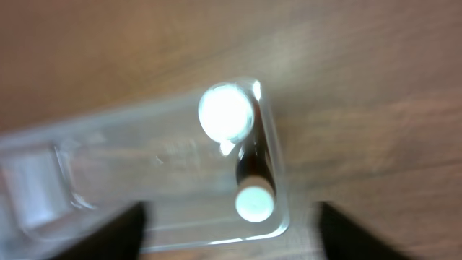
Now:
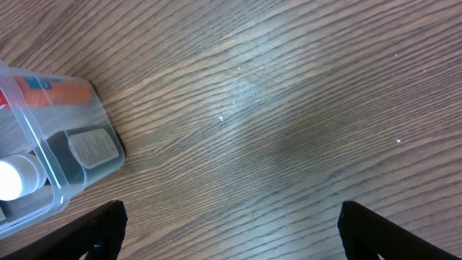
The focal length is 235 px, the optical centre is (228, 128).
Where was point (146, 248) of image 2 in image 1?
out of view
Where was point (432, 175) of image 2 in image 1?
out of view
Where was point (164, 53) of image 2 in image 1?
[339, 96]
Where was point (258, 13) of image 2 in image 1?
[443, 86]
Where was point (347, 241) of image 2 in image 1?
on the gripper
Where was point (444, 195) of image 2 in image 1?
out of view
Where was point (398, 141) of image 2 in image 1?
out of view
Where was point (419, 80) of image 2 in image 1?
out of view
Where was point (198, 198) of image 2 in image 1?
hidden
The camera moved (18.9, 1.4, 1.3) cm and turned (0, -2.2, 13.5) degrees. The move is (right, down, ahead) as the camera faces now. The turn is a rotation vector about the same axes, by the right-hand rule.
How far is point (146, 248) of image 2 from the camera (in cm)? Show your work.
Same point in image 1: out of view, so can't triangulate
Depth by eye: about 28.8 cm
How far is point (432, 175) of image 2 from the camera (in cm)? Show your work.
Same point in image 1: out of view, so can't triangulate
Depth by eye: about 21.5 cm
